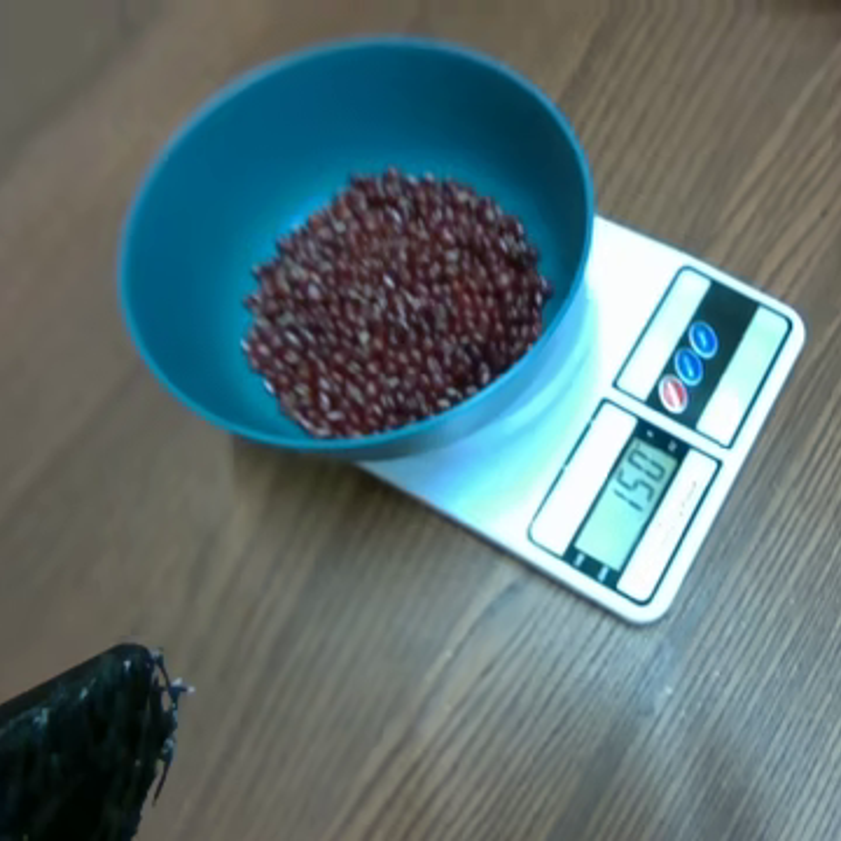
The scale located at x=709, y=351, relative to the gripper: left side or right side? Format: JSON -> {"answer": "right"}
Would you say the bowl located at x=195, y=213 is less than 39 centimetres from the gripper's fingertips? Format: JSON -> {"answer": true}
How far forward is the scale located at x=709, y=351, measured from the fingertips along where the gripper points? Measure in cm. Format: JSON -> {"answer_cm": 23}
